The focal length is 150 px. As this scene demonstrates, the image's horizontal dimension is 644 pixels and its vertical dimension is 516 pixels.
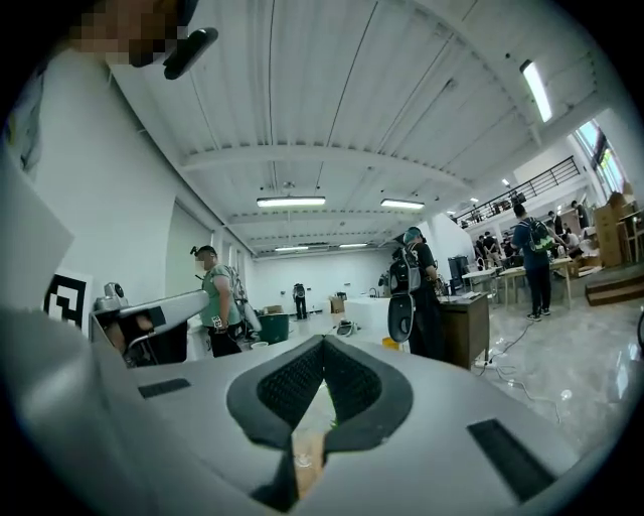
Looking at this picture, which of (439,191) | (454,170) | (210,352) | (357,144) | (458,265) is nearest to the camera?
(210,352)

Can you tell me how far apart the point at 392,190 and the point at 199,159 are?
3.502m

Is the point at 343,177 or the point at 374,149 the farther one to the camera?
the point at 343,177

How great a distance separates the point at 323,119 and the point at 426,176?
2.145m

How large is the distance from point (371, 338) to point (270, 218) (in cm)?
337.2

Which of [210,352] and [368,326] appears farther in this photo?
[368,326]

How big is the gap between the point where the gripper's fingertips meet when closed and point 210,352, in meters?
2.106

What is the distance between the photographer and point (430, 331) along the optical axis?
44.63 inches

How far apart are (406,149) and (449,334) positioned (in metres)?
2.502

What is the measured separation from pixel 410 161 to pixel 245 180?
2781mm

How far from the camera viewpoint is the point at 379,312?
319.3cm

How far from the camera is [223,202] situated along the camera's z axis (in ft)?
8.512

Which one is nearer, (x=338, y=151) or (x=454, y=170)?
(x=338, y=151)

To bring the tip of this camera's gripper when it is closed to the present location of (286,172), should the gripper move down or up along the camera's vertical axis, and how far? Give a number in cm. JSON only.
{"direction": "up", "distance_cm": 144.3}

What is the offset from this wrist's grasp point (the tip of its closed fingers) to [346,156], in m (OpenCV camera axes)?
(0.317, -1.469, 1.737)

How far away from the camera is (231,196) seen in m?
2.488

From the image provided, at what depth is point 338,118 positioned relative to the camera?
54.30 inches

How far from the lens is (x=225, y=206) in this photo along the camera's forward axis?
275.6cm

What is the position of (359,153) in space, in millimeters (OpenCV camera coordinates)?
(511, -1523, 1894)

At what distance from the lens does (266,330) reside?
2.715 meters

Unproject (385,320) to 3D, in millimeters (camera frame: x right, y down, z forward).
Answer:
(1399, 1375, 3180)

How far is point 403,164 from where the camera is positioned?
2073 millimetres

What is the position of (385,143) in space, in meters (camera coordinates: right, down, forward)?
(0.882, -1.662, 1.776)

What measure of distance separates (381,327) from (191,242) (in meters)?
4.168

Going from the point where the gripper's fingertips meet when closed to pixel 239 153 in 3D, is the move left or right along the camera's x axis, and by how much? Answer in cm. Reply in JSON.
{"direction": "left", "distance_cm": 103.9}

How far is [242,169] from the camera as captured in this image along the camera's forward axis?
76.45 inches

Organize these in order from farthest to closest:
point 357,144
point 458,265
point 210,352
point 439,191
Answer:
point 458,265, point 439,191, point 357,144, point 210,352
